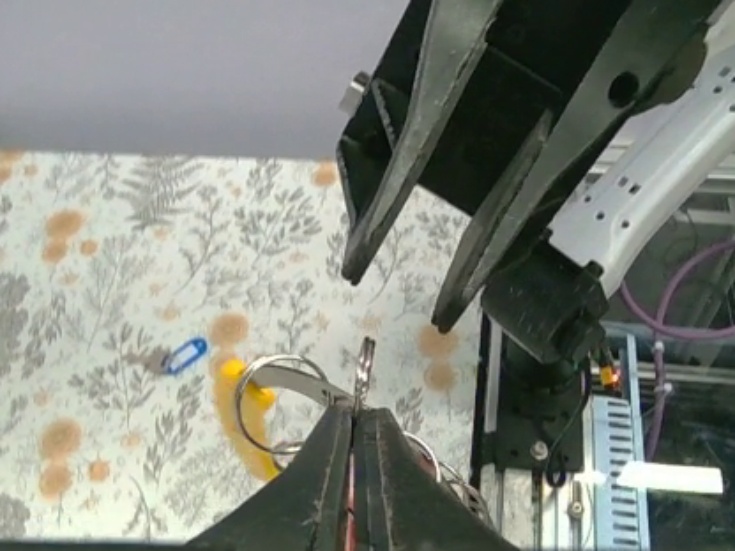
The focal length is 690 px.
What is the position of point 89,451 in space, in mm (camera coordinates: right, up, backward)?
(-248, -157, -600)

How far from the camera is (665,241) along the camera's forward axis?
710 millimetres

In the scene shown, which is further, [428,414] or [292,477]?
[428,414]

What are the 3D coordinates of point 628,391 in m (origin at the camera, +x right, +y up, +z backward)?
(0.227, -0.101, -0.591)

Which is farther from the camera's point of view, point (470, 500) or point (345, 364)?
point (345, 364)

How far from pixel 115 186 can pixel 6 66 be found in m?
0.20

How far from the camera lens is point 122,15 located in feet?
2.53

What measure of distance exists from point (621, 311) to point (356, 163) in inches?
19.48

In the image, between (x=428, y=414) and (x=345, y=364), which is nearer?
(x=428, y=414)

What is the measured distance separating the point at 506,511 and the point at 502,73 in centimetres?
41.0

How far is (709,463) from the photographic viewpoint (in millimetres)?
542

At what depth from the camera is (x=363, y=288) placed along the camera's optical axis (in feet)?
2.26

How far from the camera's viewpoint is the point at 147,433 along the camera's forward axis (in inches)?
23.81

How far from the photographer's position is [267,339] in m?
0.66

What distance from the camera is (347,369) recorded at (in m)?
0.63

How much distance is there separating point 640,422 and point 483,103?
0.44 metres

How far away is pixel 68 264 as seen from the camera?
0.75 m

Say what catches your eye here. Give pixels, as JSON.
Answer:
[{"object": "keyring", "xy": [285, 364]}]
